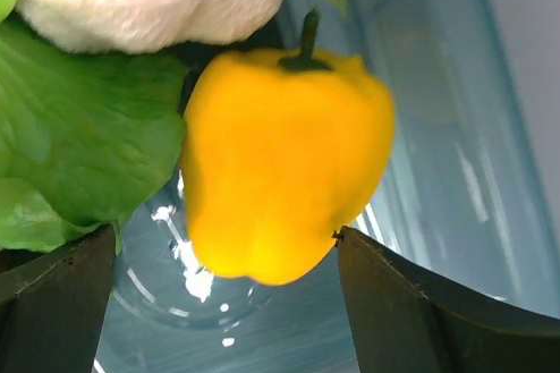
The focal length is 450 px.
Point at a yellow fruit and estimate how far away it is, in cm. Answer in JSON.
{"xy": [288, 145], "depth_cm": 13.9}
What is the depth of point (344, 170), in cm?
14.2
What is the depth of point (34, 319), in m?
0.090
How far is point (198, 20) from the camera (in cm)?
13.1
